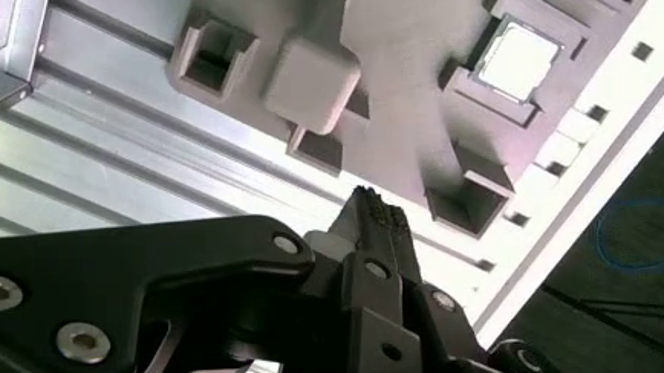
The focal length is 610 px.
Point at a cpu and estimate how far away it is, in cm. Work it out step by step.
Location: (514, 61)
Opposite edges: (489, 44), (544, 77)
Size in pixels = √((544 − 489)² + (77 − 44)²) = 64 px
Real size ≈ 3.6 cm
Distance = focal length × real size ÷ size in pixels = 610 × 3.6 ÷ 64 = 34.3 cm
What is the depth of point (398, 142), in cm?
36.5
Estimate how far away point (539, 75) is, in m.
0.33
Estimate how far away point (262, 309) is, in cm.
11.1
